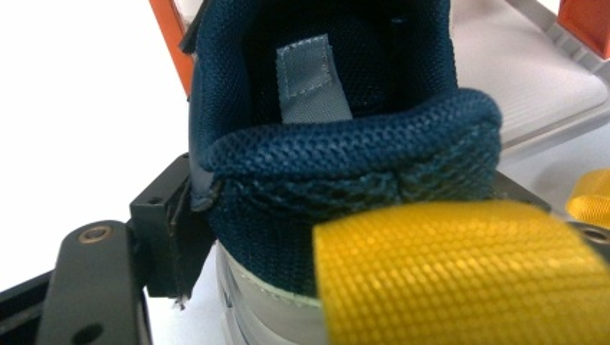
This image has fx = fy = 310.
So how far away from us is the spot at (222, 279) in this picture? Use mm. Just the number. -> 141
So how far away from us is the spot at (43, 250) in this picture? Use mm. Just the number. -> 149
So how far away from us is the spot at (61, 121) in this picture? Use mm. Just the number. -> 187
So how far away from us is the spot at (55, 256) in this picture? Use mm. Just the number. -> 148
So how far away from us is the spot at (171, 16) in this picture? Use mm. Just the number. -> 116
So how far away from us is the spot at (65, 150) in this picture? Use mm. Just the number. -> 176
